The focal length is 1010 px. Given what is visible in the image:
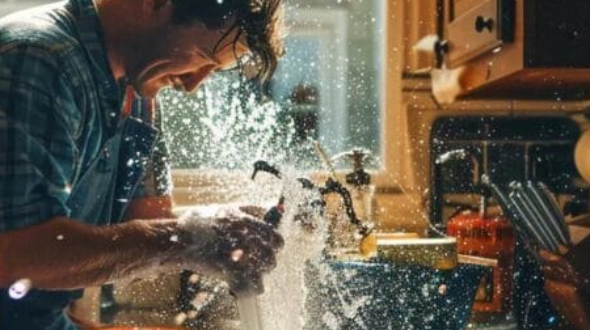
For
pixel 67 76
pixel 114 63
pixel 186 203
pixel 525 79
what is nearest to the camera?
pixel 67 76

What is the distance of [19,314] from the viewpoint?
1.49 m

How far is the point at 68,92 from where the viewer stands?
1389 millimetres

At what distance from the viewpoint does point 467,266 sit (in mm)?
1768

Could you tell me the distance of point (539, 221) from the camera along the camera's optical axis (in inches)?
85.1

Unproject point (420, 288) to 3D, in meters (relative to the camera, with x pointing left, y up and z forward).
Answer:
(-0.22, -0.21, 1.74)

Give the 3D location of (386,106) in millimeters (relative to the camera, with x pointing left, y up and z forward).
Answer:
(-249, 159, 2782)

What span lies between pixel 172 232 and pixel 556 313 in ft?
3.61

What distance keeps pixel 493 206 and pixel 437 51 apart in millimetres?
415

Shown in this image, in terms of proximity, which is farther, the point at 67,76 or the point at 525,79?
the point at 525,79

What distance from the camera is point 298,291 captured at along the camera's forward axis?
1.79 metres

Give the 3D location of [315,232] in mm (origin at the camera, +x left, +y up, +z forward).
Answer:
(-39, -130, 1932)

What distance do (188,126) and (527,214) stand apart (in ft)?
3.19

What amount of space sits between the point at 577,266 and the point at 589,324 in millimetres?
124

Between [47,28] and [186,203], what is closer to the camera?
[47,28]

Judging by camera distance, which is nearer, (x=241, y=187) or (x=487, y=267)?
(x=487, y=267)

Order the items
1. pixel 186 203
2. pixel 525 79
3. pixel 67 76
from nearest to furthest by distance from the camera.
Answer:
pixel 67 76 < pixel 525 79 < pixel 186 203

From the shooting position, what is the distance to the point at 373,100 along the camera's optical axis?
284cm

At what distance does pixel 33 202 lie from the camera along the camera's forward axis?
131 centimetres

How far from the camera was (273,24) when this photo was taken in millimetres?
1719

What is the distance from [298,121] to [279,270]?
3.01 feet

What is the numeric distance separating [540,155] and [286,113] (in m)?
0.67

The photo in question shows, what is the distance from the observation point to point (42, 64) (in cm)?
135
